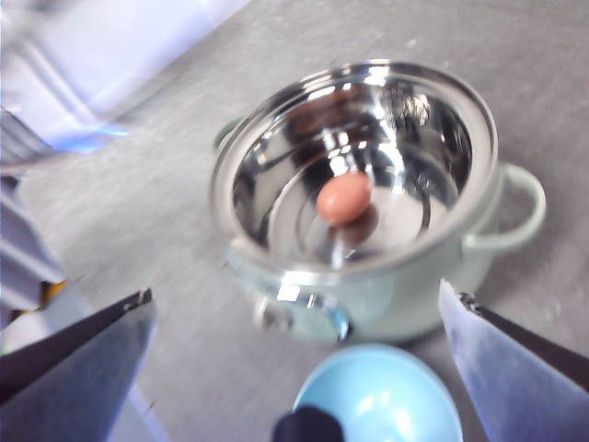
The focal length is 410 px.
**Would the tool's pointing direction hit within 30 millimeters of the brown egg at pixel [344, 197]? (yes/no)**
no

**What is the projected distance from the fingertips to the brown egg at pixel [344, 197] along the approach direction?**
about 245 millimeters

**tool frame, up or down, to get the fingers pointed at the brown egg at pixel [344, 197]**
down

